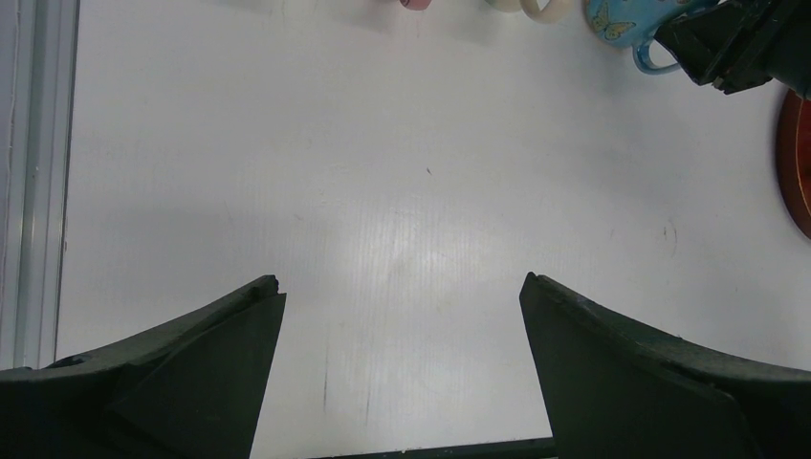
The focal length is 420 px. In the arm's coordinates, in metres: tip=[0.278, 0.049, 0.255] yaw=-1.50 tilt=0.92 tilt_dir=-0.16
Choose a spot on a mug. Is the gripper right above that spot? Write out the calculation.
Mug: pixel (626, 21)
Spot straight below the gripper: (334, 255)
Offset right in the image ≈ 0.279 m
Offset up in the image ≈ 0.233 m
Image right, in the arm's axes = (cos(yaw), sin(yaw)) = (cos(-1.50), sin(-1.50)) = (0.071, -0.997)
Image up, in the arm's axes = (-sin(yaw), cos(yaw)) = (0.997, 0.071)
Move = offset right × image right + offset up × image up = 0.279 × (0.071, -0.997) + 0.233 × (0.997, 0.071) = (0.252, -0.262) m
Goal = tip + move = (0.278, 0.049) + (0.252, -0.262) = (0.530, -0.213) m
Distance to move = √(0.252² + (-0.262)²) = 0.364 m
Lined up (within 0.02 m)? 0.364 ≥ 0.02, so no
